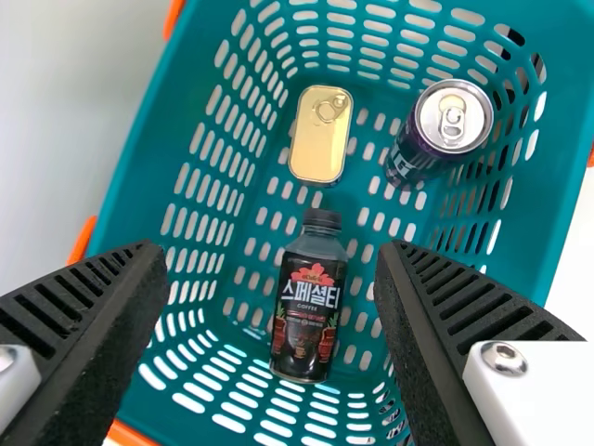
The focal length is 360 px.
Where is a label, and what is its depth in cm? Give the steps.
Location: (309, 311)
Endpoints: (297, 379), (315, 259)
Size in the image = sqrt((315 - 297)**2 + (379 - 259)**2) = 121 px
Physical size ~ 11.1 cm
Depth = focal length * physical size / size in the image = 360 * 11.1 / 121 = 33.0 cm
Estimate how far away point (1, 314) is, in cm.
7.9
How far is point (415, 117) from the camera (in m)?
0.26
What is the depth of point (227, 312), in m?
0.41
